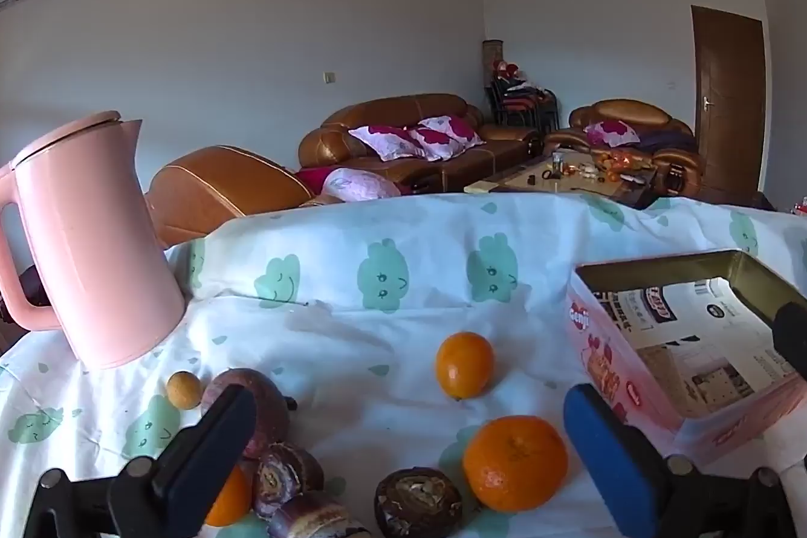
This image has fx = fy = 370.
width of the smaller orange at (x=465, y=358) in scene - 33 mm.
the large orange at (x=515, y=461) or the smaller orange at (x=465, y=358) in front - The large orange.
